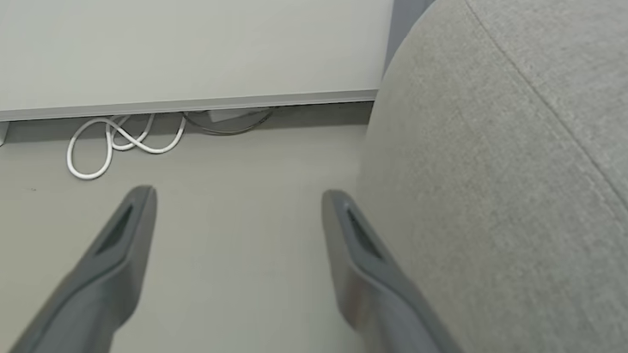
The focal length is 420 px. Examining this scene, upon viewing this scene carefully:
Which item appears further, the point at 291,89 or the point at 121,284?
the point at 291,89

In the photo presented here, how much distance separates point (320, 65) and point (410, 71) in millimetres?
354

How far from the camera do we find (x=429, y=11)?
0.333 meters

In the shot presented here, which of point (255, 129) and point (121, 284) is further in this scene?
point (255, 129)

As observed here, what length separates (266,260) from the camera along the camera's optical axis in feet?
1.735

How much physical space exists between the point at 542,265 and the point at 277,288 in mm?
377

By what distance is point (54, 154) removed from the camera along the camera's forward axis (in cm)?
65.6

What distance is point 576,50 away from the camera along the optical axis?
0.205 m

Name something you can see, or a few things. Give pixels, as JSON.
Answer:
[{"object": "white cable", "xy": [118, 143]}]

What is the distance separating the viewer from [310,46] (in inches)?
24.02

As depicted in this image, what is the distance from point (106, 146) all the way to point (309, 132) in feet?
1.150

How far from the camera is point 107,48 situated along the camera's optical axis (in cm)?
56.7

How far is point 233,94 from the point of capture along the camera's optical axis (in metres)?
0.647

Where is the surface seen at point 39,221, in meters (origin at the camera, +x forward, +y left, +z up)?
(0.552, 0.396, -0.065)

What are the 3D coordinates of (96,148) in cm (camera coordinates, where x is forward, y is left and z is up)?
(67.2, 37.2, 4.9)

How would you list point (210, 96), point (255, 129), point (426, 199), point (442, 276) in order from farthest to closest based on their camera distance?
point (255, 129)
point (210, 96)
point (426, 199)
point (442, 276)

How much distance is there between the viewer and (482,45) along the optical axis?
243 mm

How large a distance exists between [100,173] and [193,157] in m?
0.151
